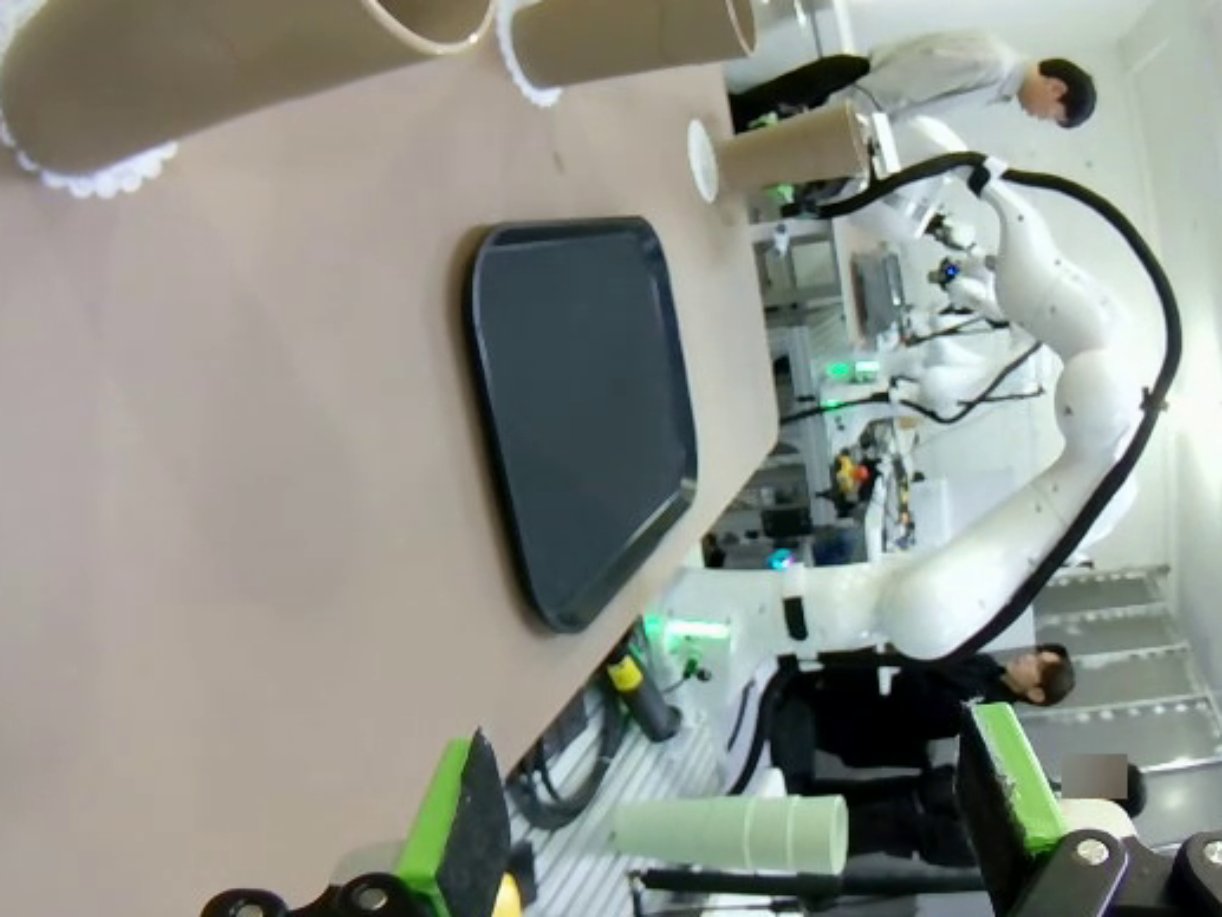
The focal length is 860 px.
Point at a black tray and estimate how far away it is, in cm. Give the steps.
Pixel: (580, 379)
Edges: (553, 223), (618, 584)
Size in pixels = √((618 - 553)² + (584 - 223)²) = 367 px
Actual size ≈ 26.2 cm
Distance from the camera = focal length · actual size / size in pixels = 860 · 26.2 / 367 = 61.4 cm
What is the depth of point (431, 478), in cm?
43.8
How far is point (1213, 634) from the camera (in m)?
3.957
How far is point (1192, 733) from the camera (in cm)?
368.4
